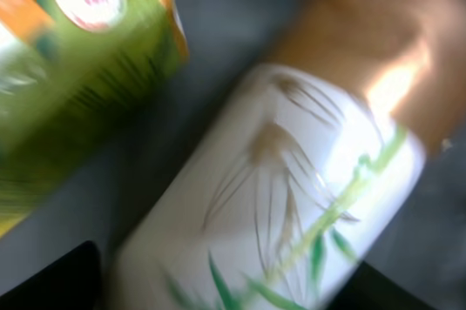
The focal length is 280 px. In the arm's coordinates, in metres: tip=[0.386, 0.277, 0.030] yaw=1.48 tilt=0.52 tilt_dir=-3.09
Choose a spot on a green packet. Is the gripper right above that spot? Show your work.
Green packet: at (43, 65)
Spot straight below the gripper: (202, 258)
Error right in the image ~ -0.040 m
Error up in the image ~ 0.056 m
Image right, in the arm's axes = (cos(yaw), sin(yaw)) = (cos(1.48), sin(1.48)) = (0.091, 0.996)
Image up, in the arm's axes = (-sin(yaw), cos(yaw)) = (-0.996, 0.091)
Move = error right * image right + error up * image up = -0.040 * (0.091, 0.996) + 0.056 * (-0.996, 0.091) = (-0.059, -0.035) m
Target = tip + move = (0.386, 0.277) + (-0.059, -0.035) = (0.327, 0.242) m
Distance to move = sqrt((-0.059)**2 + (-0.035)**2) = 0.069 m
Lined up (within 0.02 m)? 0.069 >= 0.02, so no
